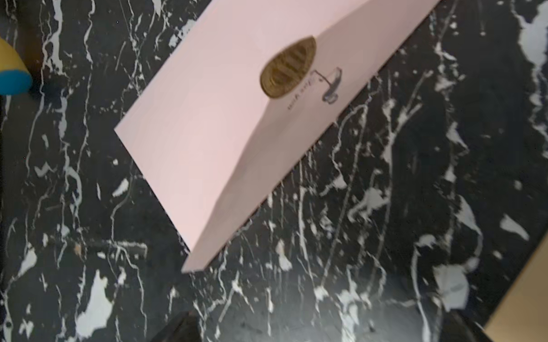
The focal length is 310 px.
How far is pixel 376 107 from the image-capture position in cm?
14.5

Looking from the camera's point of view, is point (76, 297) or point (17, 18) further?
point (17, 18)

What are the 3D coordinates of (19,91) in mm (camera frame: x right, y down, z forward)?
(-192, -58, 265)

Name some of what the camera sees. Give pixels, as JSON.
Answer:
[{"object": "round gold seal sticker", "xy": [288, 67]}]

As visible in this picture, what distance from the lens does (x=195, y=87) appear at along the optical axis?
0.197m

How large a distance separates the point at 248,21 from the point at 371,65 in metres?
0.083

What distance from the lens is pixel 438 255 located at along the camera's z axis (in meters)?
0.130

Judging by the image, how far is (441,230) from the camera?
130mm

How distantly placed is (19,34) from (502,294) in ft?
1.245

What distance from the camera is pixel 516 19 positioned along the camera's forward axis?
11.8 cm

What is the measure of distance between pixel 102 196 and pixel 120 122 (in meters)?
0.048

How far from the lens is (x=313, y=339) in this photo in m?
0.155

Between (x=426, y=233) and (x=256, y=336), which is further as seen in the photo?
(x=256, y=336)

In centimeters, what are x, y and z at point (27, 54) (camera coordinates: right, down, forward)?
(-19.7, -8.9, 27.7)

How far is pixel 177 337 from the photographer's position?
0.293 feet

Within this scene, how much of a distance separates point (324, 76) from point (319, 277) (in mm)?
92

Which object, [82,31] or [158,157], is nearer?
[158,157]

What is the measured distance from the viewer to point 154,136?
209mm
